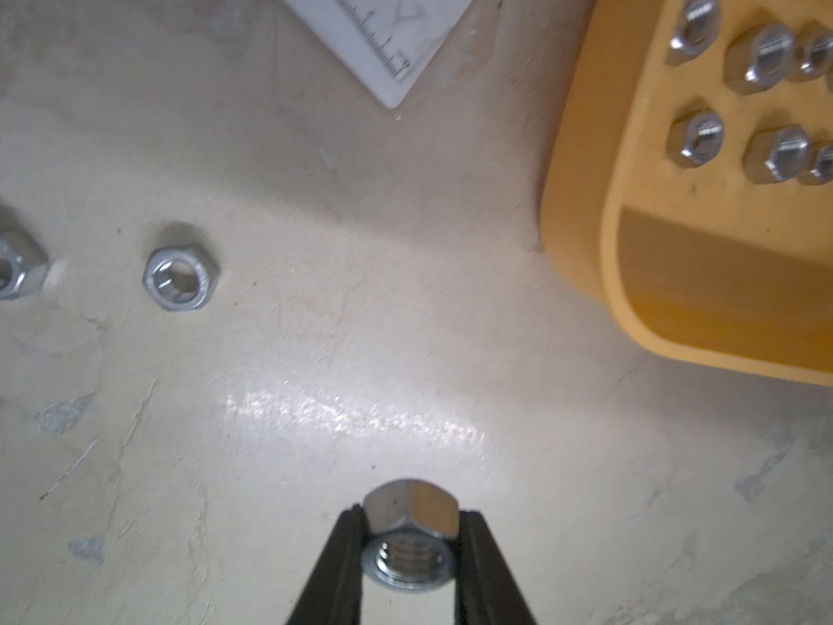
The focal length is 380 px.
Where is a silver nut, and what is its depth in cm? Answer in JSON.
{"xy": [410, 516], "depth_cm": 8.1}
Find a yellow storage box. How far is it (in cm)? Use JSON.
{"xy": [609, 250], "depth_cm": 12.2}
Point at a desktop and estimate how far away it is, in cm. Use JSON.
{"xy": [360, 408], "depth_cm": 19.2}
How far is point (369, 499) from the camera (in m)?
0.089
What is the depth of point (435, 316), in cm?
18.6
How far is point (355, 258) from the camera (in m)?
0.170
